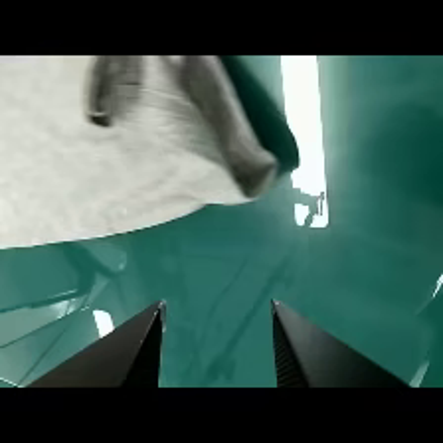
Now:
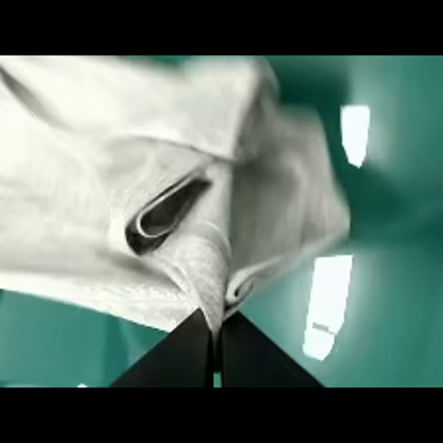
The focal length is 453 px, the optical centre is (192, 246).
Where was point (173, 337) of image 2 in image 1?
on the gripper
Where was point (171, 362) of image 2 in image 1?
on the gripper
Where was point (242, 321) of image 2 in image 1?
on the gripper
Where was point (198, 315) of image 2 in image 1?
on the gripper
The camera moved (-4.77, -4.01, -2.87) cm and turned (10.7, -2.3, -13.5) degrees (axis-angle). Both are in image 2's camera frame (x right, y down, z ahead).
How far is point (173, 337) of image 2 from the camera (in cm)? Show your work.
Match in image 1: it moves with the camera, so can't triangulate
Depth by eye ≈ 13.4 cm
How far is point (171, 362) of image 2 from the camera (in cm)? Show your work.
Match in image 1: it moves with the camera, so can't triangulate
Depth by eye ≈ 11.6 cm
